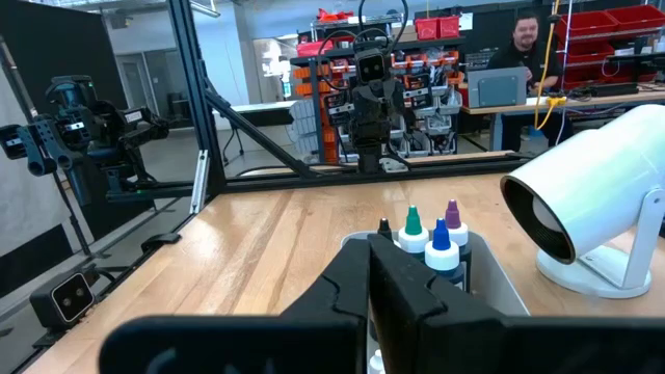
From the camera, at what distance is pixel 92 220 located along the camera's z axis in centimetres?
246.3

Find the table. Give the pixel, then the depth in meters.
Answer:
(416,233), 0.311 meters

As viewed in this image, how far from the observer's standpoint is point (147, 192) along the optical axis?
802 millimetres

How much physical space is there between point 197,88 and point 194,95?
0.015 m

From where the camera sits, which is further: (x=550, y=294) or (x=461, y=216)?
(x=461, y=216)

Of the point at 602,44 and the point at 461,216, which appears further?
the point at 602,44

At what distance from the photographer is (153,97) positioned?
14.827ft

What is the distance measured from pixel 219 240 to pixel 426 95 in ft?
6.160

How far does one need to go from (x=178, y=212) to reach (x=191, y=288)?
286.4 centimetres

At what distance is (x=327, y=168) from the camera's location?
810 mm

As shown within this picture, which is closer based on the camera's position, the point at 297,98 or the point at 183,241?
the point at 183,241

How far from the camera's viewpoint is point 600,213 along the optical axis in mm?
302

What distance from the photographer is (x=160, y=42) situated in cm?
429.4

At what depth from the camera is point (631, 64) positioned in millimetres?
3505

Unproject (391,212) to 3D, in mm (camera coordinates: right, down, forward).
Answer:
(97, 38, 589)

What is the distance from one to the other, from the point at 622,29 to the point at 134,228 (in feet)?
16.502

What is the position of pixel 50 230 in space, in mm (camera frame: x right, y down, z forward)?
(-1813, 253, 2143)

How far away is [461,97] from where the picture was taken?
7.040ft
